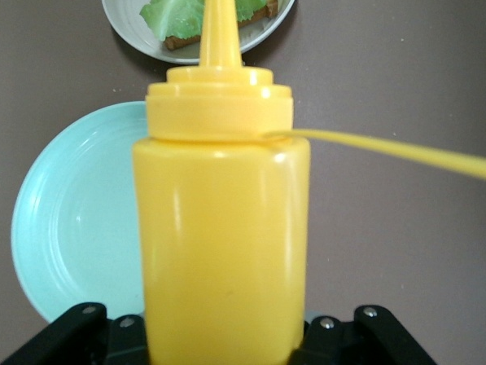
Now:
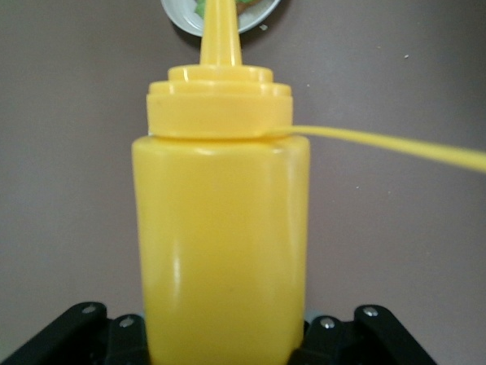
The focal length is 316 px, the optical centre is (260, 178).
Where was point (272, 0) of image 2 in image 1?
[261, 28]
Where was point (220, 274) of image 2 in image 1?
moved
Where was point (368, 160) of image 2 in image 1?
[353, 293]
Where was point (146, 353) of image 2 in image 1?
on the gripper
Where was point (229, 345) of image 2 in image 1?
moved
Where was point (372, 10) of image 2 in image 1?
[392, 75]
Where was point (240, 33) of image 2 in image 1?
hidden
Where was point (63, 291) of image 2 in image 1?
out of view
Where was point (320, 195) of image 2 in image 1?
hidden
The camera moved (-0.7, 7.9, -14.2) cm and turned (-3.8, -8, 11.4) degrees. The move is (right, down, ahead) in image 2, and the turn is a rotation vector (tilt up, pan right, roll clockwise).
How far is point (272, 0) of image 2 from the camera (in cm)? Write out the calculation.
Match in image 1: (261, 28)
Lens distortion: small
Without the rotation = (261, 28) rotated by (3.8, 8, -11.4) degrees = (273, -1)
Parallax in x = 273 − 272 = 1 px, too small to triangulate
Depth ≈ 43.3 cm
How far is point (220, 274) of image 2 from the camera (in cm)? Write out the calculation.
Match in image 1: it moved, so can't triangulate
Depth ≈ 7.6 cm
